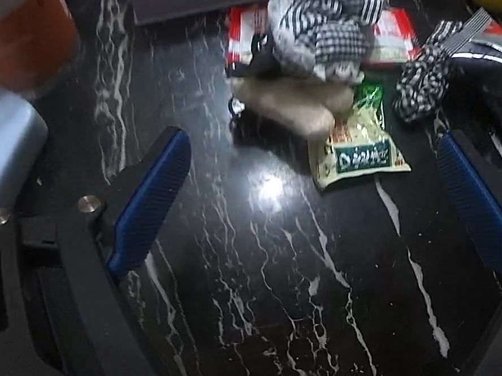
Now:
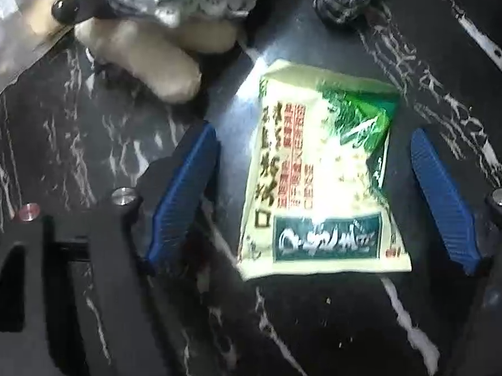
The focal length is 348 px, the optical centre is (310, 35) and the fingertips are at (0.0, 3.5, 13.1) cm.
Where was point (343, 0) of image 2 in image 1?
[414, 108]
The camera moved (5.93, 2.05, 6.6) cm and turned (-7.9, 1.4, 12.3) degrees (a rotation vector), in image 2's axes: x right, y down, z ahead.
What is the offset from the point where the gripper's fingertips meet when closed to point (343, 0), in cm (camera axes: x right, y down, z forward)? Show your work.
In image 1: (414, 108)
Lens distortion: too large to triangulate
Estimated depth ≈ 14.2 cm
Right of the camera = (x - centre x) * depth / focal length = (343 - 310) * 14.2 / 348 = 1.3 cm
Down from the camera = (y - centre y) * depth / focal length = (0 - 35) * 14.2 / 348 = -1.4 cm
From the fingertips = (right, down, depth) - fingertips = (1.3, -1.4, 14.2) - (0.0, 3.5, 13.1) = (1.3, -4.9, 1.1) cm
Is that point where the fingertips would close? no
